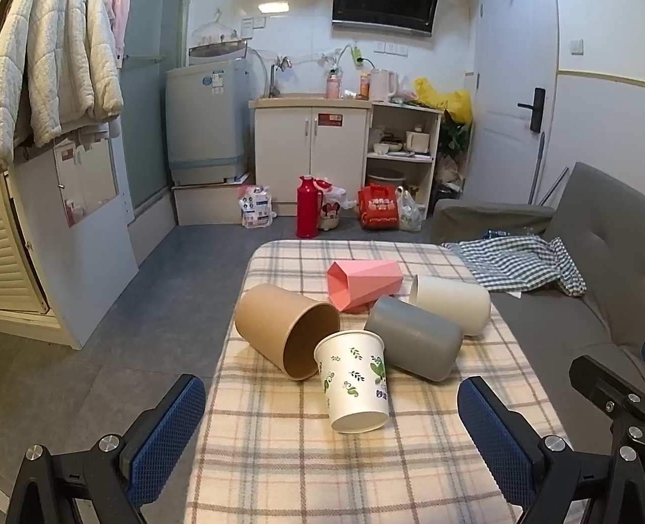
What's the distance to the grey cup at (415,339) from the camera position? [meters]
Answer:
Roughly 0.301m
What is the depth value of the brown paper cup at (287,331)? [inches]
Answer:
Roughly 10.9in
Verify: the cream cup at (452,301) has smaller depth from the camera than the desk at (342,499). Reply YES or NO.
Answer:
NO
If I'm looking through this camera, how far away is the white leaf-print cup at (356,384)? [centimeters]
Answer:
Roughly 25.0cm
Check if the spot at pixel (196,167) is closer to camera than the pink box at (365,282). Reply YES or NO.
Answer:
NO
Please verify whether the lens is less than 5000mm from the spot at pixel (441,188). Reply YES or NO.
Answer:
YES
